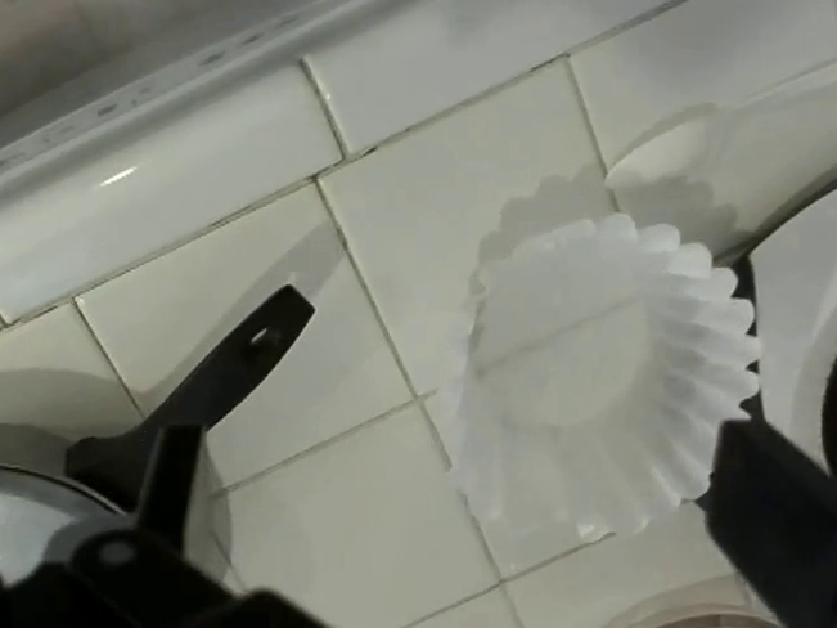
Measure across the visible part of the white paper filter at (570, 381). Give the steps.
Actual size ≈ 12.8 cm
Opposite edges: (444, 400), (758, 354)
Size in the image = √((758 − 444)² + (400 − 354)²) = 317 px
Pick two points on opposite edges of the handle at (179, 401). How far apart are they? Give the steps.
Actual size ≈ 10.8 cm
Opposite edges: (92, 486), (295, 290)
Size in the image = √((295 − 92)² + (486 − 290)²) = 282 px
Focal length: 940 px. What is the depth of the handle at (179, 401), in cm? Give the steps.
Distance = focal length × actual size / size in the image = 940 × 10.8 / 282 = 36.0 cm
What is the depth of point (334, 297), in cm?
40.0
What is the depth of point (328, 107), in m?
0.37
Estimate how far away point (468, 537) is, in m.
0.45
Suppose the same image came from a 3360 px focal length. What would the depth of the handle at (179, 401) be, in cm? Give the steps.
Distance = focal length × actual size / size in the image = 3360 × 10.8 / 282 = 128.7 cm
